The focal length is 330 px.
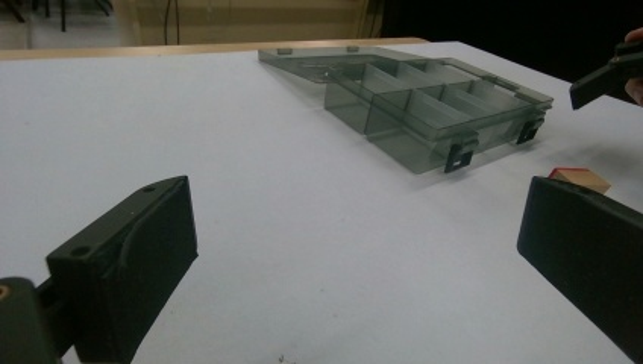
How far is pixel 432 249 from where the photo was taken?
0.636 ft

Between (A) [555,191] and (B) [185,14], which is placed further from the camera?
(B) [185,14]

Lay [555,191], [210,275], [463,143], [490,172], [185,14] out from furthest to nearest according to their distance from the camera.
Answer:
[185,14]
[490,172]
[463,143]
[210,275]
[555,191]

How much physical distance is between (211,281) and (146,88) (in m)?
0.228

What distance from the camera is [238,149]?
0.247 meters

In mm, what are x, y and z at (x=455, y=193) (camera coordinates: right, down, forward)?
(100, 8, 244)

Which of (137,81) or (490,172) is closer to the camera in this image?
(490,172)

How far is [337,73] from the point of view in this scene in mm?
296

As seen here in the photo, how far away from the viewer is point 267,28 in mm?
1612

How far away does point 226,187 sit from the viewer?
0.690 ft

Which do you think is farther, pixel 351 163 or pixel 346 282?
pixel 351 163

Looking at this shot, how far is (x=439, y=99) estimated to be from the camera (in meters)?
0.320

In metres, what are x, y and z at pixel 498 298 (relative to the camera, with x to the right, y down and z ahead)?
(0.093, 0.061, 0.172)

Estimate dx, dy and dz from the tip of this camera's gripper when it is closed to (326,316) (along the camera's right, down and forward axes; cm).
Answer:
(-0.7, 5.9, 3.8)

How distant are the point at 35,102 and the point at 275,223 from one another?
0.732ft

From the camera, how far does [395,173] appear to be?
0.252 meters

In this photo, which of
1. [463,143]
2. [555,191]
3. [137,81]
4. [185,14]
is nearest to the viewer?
[555,191]

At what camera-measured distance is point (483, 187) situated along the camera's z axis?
0.256 meters

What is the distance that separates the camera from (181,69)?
0.352 meters

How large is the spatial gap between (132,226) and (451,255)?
0.570 ft

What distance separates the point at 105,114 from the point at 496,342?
0.302 m

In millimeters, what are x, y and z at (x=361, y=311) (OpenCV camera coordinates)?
(19, 61, 154)

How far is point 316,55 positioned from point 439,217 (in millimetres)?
325

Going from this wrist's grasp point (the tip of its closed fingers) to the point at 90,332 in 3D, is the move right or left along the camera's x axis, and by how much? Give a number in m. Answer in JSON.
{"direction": "left", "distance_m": 0.051}

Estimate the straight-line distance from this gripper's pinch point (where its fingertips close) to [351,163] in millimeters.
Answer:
145

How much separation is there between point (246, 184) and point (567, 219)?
17.5cm

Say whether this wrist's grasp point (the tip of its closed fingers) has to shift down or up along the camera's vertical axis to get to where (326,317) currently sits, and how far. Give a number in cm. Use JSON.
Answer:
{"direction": "down", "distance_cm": 5.9}
